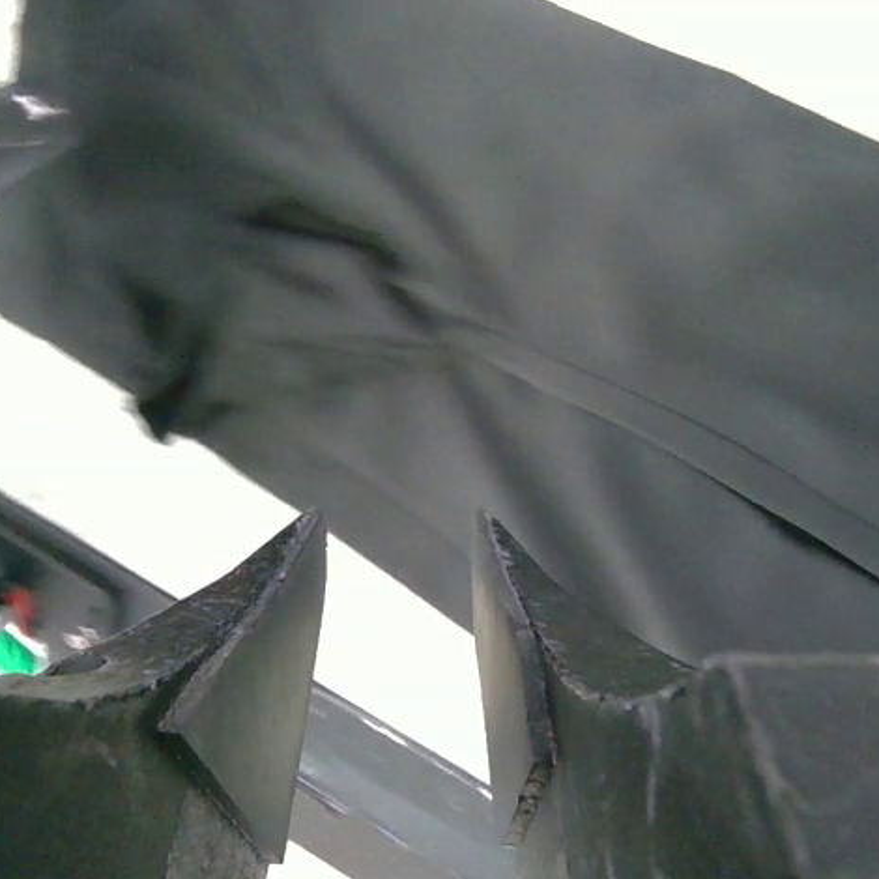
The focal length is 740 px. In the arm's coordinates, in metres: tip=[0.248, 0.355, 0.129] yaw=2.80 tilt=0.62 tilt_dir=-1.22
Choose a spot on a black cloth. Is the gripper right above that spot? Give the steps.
Black cloth: at (595, 277)
Going straight down, the gripper lands at: (553, 369)
Gap right in the picture ≈ 0.011 m
Gap up in the picture ≈ 0.031 m
Picture right, in the arm's axes = (cos(yaw), sin(yaw)) = (cos(2.80), sin(2.80)) = (-0.942, 0.335)
Picture up, in the arm's axes = (-sin(yaw), cos(yaw)) = (-0.335, -0.942)
Move = gap right × picture right + gap up × picture up = 0.011 × (-0.942, 0.335) + 0.031 × (-0.335, -0.942) = (-0.021, -0.026) m
Target = tip + move = (0.248, 0.355) + (-0.021, -0.026) = (0.227, 0.329) m
Distance to move = √((-0.021)² + (-0.026)²) = 0.033 m
Lined up (within 0.02 m)? 0.033 ≥ 0.02, so no
